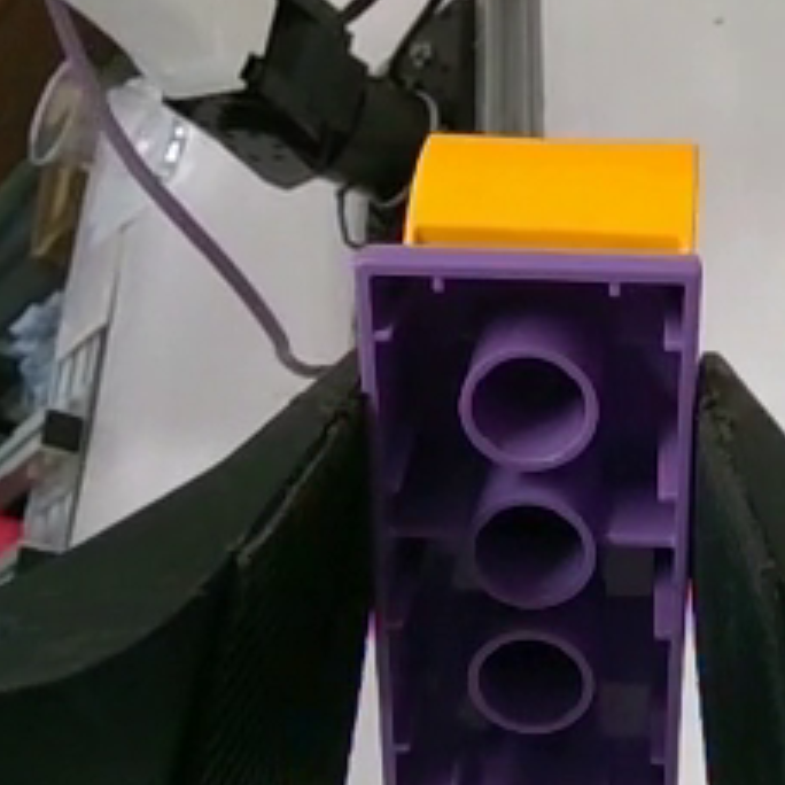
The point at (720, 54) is 0.0 inches above the tabletop.
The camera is 13.9 inches above the tabletop.
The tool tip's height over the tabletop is 10.4 inches.
